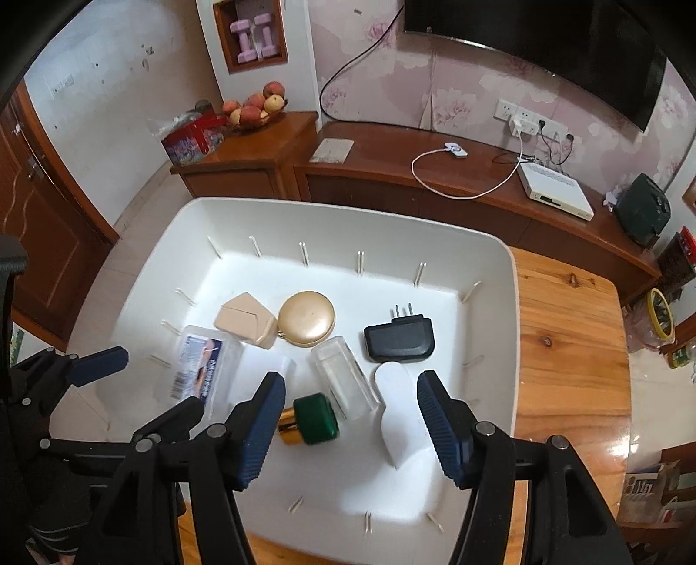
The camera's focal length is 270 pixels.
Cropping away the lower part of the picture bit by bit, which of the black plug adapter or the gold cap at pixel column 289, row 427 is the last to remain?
the black plug adapter
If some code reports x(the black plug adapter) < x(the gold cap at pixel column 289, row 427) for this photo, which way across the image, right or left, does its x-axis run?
left
